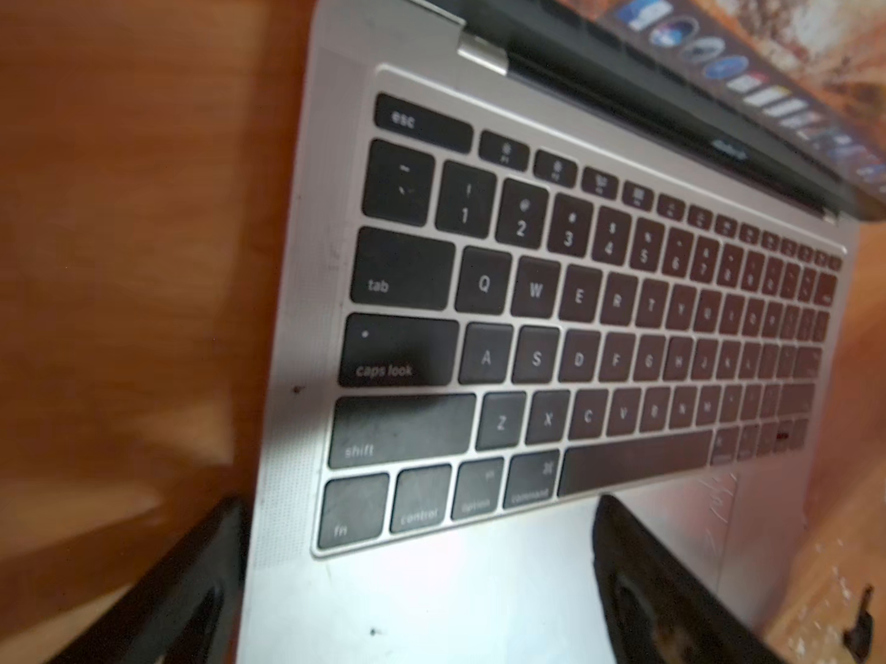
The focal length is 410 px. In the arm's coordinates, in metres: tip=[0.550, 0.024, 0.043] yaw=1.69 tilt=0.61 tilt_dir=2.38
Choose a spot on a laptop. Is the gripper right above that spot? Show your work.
Laptop: pixel (615, 124)
Where the gripper would land: (395, 492)
Offset right in the image ≈ 0.073 m
Offset up in the image ≈ 0.093 m
Image right, in the arm's axes = (cos(yaw), sin(yaw)) = (cos(1.69), sin(1.69)) = (-0.119, 0.993)
Image up, in the arm's axes = (-sin(yaw), cos(yaw)) = (-0.993, -0.119)
Move = offset right × image right + offset up × image up = 0.073 × (-0.119, 0.993) + 0.093 × (-0.993, -0.119) = (-0.101, 0.061) m
Goal = tip + move = (0.550, 0.024) + (-0.101, 0.061) = (0.449, 0.085) m
Length of the move = √((-0.101)² + 0.061²) = 0.118 m
Lined up (within 0.02 m)? 0.118 ≥ 0.02, so no
